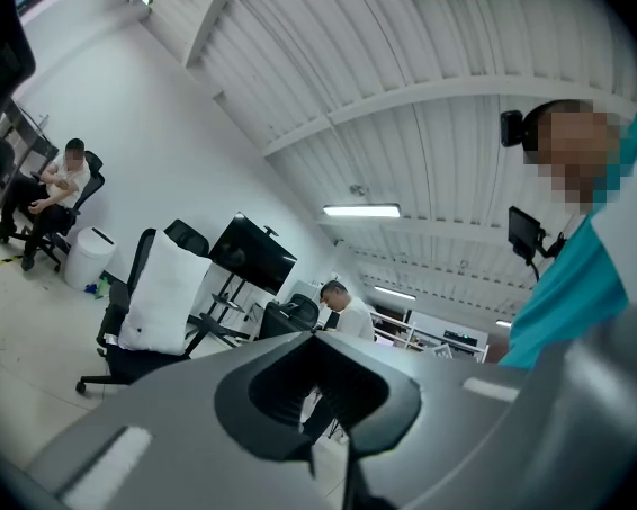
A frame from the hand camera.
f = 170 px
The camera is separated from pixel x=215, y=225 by 2151 millimetres.
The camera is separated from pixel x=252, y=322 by 2744 millimetres.
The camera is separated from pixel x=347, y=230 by 3666 millimetres.
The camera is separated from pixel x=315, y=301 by 3074 millimetres.
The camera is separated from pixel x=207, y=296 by 2190 millimetres.
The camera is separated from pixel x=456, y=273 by 2900 millimetres.
